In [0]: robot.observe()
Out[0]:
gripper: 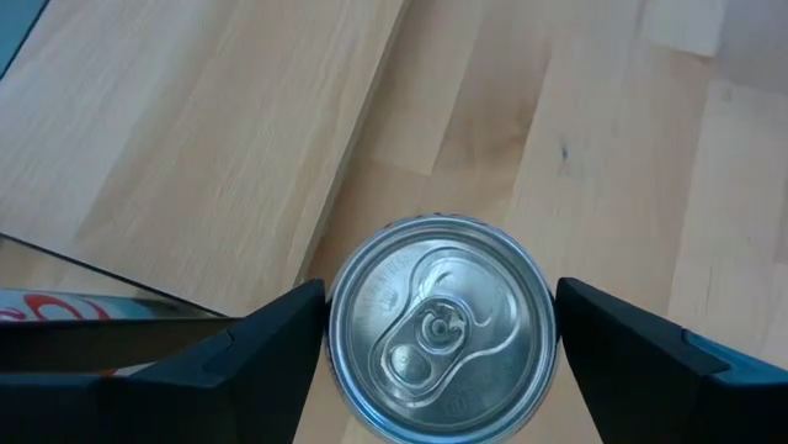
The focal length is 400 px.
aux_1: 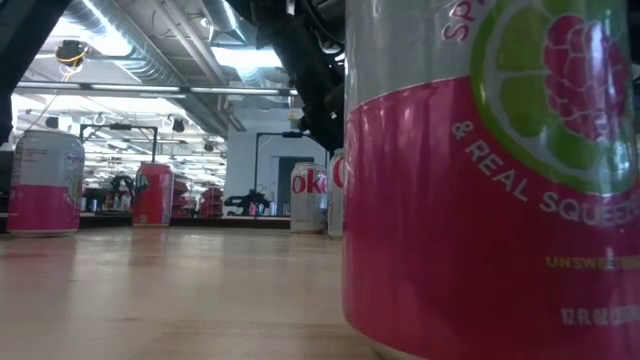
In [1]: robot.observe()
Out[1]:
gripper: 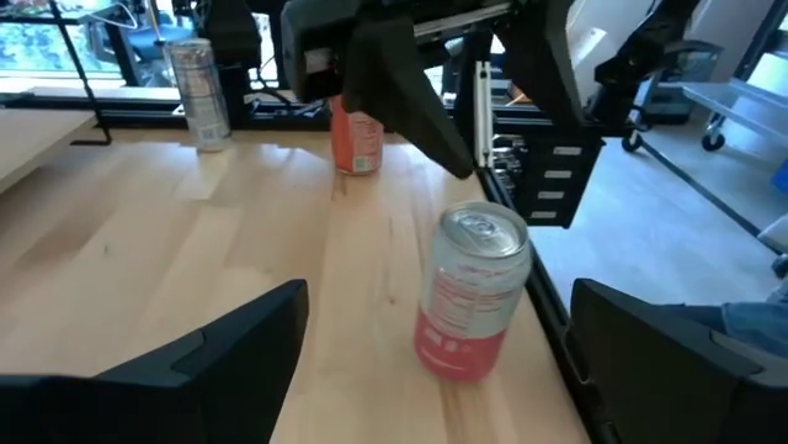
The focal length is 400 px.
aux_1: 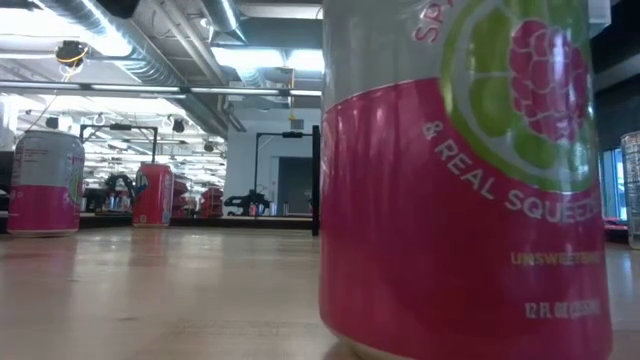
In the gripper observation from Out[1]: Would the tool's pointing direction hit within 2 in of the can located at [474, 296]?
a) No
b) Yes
a) No
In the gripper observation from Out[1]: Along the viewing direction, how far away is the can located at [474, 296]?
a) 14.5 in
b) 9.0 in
b) 9.0 in
